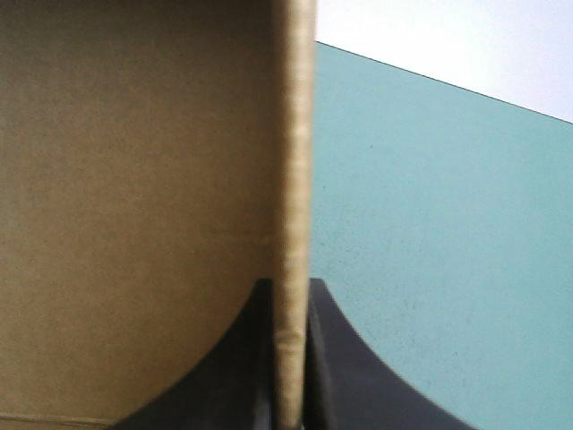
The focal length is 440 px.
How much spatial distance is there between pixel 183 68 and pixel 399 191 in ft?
1.383

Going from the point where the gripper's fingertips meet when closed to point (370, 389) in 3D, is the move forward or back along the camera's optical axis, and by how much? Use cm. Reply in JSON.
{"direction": "back", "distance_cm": 5.2}

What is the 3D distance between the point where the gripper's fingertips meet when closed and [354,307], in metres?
0.358

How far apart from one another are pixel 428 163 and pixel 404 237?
0.110 m

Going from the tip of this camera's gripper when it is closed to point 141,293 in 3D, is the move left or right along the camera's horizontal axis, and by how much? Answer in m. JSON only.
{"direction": "left", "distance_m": 0.053}

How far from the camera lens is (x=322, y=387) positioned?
0.237ft

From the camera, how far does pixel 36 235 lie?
0.517 feet

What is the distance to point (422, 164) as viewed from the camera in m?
0.553

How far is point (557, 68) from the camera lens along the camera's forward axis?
23.58 inches

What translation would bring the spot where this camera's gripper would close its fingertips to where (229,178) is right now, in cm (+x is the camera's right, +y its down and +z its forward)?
(-2.1, -3.8, 3.0)

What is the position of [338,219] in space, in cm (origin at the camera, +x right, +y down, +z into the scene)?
(6.1, 2.9, 50.3)

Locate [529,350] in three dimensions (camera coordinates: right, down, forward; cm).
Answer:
(25.8, 16.6, 47.3)

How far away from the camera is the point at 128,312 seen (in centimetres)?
16.0

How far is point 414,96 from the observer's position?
1.963ft

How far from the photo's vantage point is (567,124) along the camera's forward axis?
621mm

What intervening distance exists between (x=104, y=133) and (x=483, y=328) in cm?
45.4

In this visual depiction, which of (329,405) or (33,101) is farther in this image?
(33,101)

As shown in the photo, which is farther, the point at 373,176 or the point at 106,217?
the point at 373,176

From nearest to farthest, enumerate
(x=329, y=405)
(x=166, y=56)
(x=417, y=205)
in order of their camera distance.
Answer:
(x=329, y=405) < (x=166, y=56) < (x=417, y=205)

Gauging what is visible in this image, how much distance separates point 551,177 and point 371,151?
0.792 ft

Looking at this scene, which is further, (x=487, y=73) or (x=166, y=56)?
(x=487, y=73)

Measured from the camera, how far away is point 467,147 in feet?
1.890

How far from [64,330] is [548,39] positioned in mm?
653

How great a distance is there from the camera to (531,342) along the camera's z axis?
0.477m

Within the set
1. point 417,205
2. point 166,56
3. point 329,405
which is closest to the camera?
point 329,405

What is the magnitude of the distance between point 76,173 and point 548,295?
52.3 cm

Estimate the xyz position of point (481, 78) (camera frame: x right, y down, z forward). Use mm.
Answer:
(268, -159, 610)
